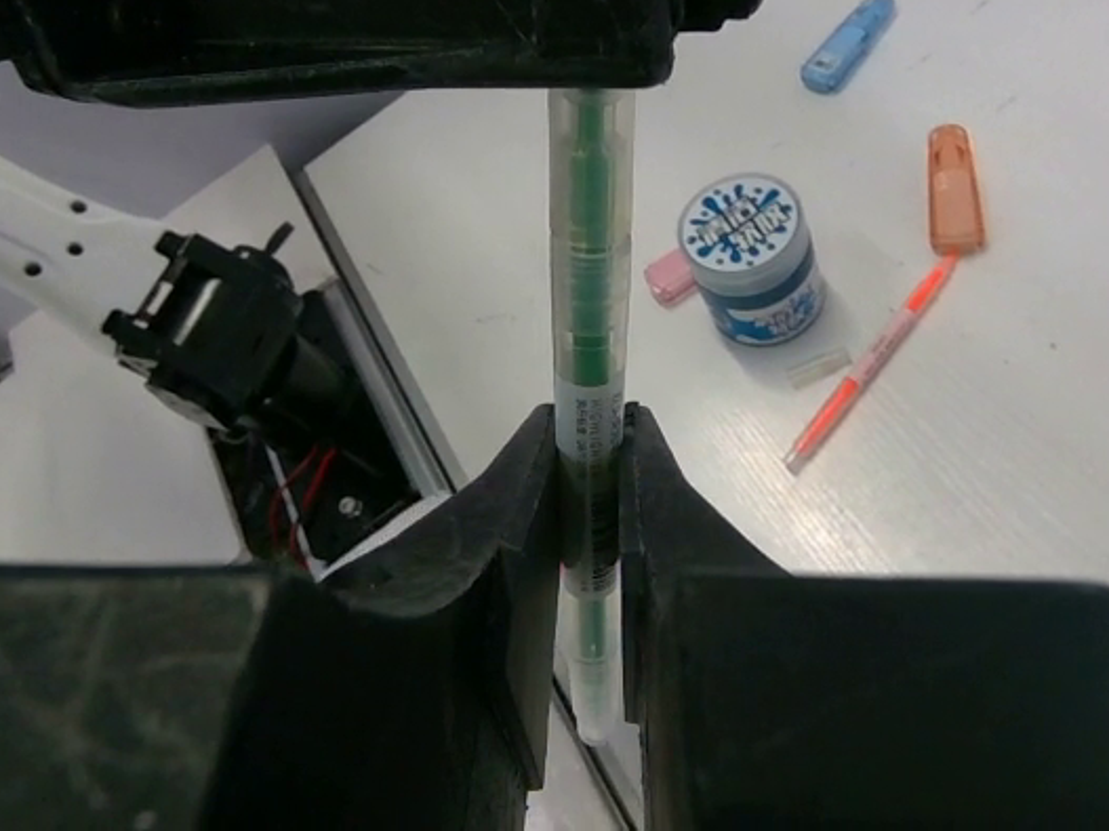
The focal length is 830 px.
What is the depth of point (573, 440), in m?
0.120
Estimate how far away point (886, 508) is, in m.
0.383
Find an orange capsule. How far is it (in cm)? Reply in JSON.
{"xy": [954, 190], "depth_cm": 44.3}
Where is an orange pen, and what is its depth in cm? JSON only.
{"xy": [865, 369], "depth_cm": 41.6}
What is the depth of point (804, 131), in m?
0.515
